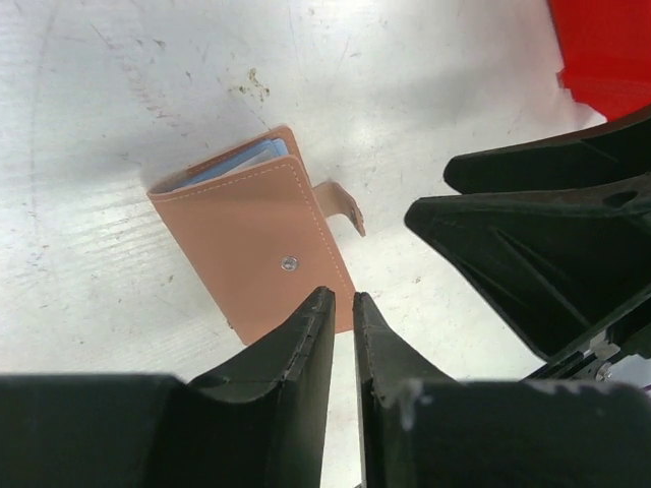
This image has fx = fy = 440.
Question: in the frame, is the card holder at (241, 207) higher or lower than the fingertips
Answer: In the frame, the card holder at (241, 207) appears higher than the fingertips.

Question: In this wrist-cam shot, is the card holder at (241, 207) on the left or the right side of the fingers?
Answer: Left!

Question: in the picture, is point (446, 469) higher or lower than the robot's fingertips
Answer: In the picture, point (446, 469) appears lower than the robot's fingertips.

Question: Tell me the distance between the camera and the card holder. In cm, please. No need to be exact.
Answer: It's about 20 cm away.

